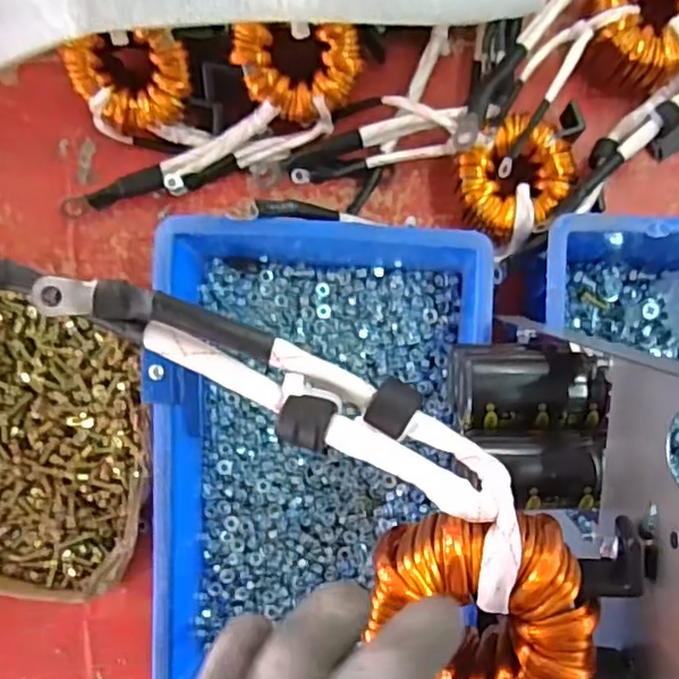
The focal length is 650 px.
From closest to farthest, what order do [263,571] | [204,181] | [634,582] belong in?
[634,582], [263,571], [204,181]

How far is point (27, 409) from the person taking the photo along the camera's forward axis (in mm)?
481

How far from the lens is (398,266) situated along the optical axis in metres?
0.46

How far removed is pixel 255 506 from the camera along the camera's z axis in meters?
0.45

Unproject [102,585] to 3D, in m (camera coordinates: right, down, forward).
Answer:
(-0.160, 0.170, 0.441)

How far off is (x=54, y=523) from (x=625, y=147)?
0.45 metres

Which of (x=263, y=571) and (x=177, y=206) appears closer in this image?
(x=263, y=571)

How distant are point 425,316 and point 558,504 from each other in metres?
0.21

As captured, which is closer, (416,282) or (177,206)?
(416,282)

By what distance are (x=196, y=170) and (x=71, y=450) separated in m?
0.21

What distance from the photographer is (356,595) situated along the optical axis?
173mm

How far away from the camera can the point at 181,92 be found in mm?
463

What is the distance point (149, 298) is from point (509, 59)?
1.106 feet

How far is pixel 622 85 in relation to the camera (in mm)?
467

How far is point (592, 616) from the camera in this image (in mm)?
197

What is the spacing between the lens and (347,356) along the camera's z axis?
0.46 m

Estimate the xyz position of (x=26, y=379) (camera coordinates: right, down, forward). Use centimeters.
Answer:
(-21.0, 3.3, 47.8)

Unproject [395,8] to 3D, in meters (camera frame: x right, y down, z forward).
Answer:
(0.034, -0.175, 0.398)

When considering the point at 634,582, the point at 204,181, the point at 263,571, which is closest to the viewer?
the point at 634,582

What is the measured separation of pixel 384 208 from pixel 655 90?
0.661 feet

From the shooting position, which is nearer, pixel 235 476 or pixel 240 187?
pixel 235 476

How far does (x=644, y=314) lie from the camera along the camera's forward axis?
443mm

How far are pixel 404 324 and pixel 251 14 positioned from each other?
7.57 inches
